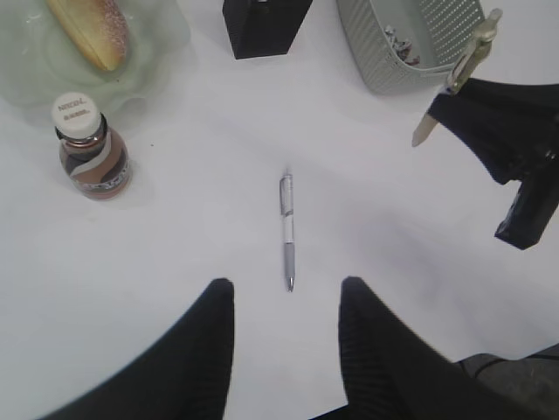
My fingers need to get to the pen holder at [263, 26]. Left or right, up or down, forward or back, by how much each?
Left: 2.4 centimetres, up: 7.6 centimetres and forward: 42.3 centimetres
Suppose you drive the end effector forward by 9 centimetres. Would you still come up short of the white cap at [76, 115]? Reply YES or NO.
YES
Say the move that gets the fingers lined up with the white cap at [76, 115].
Left: 15.3 centimetres and up: 1.3 centimetres
